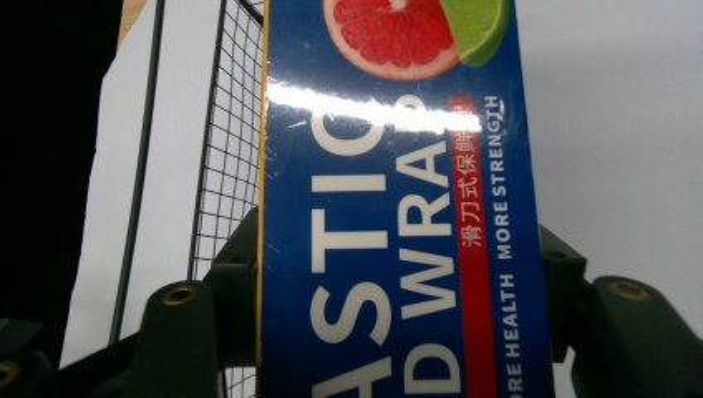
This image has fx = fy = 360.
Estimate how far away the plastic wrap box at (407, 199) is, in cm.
5.9
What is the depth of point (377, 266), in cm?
5.7
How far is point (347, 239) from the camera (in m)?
0.058
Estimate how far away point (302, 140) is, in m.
0.060
